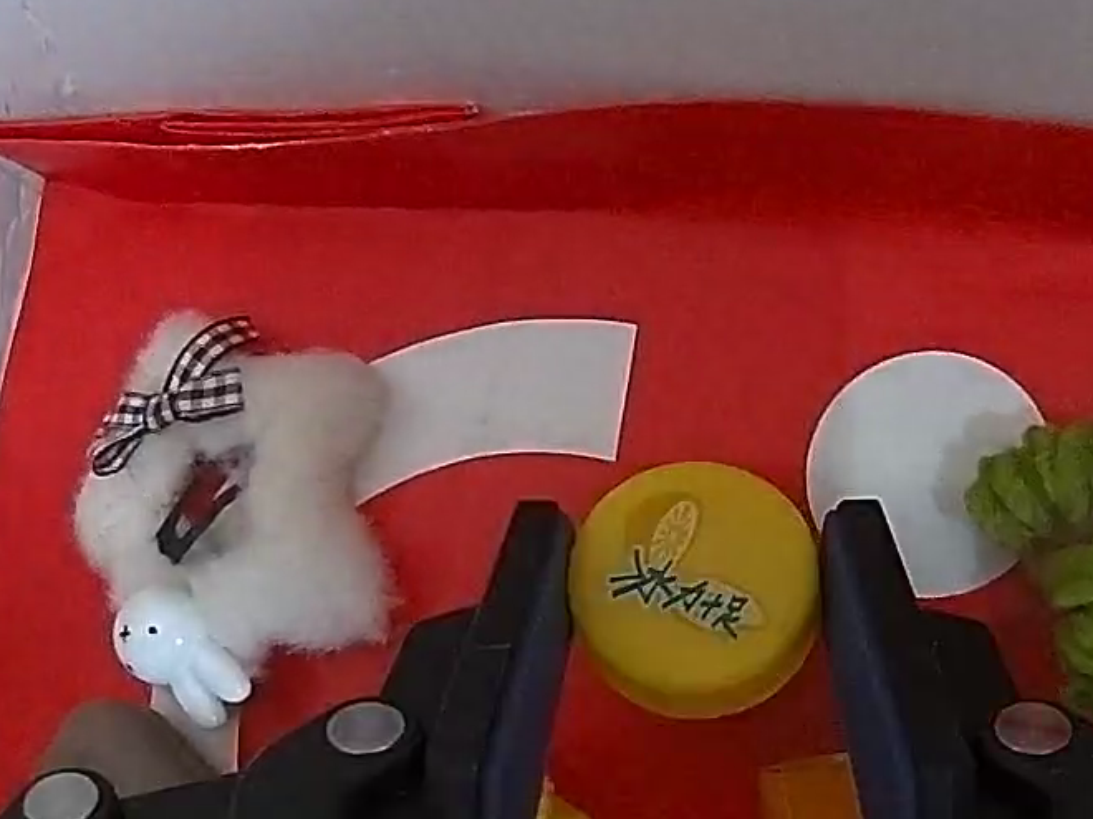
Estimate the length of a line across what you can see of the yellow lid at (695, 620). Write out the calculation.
Physical span ≈ 3.1 cm
Edges: (695, 462), (695, 718)
Span in the image = 718 − 462 = 256 px
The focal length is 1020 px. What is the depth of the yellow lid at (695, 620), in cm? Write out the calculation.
Depth = focal length × physical span / span in the image = 1020 × 3.1 / 256 = 12.4 cm
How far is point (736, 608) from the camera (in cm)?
11.3
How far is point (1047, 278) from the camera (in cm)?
15.5
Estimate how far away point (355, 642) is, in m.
0.151
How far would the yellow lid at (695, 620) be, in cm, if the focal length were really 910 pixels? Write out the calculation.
Depth = focal length × physical span / span in the image = 910 × 3.1 / 256 = 11.0 cm
